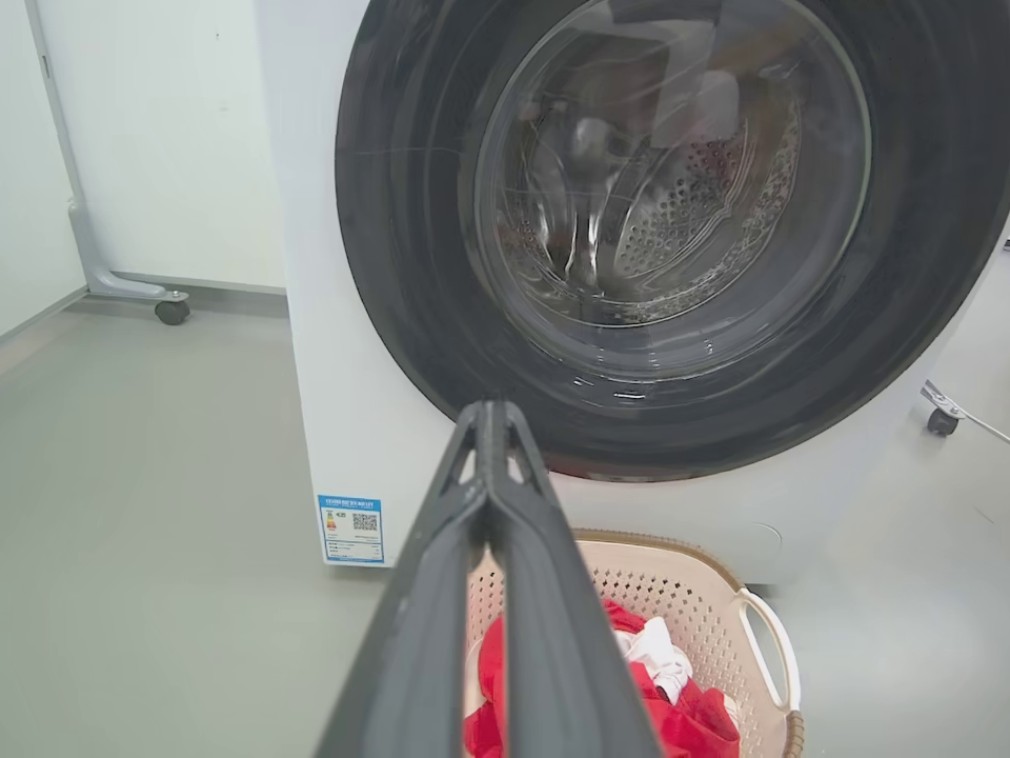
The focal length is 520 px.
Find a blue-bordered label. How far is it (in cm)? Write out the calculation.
Location: (348, 514)
Edge pixels: (321, 529), (381, 529)
Apparent span = 381 - 321 = 60 px
Actual span ≈ 6.7 cm
Depth = focal length * actual span / apparent span = 520 * 6.7 / 60 = 58.1 cm
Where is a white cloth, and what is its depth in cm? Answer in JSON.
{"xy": [647, 649], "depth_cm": 48.8}
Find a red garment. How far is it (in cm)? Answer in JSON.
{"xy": [694, 727], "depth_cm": 43.2}
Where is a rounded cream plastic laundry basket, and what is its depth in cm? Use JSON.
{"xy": [657, 575], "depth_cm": 53.5}
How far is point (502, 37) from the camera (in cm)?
30.9
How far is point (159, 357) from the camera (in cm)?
94.6
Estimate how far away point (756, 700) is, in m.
0.430
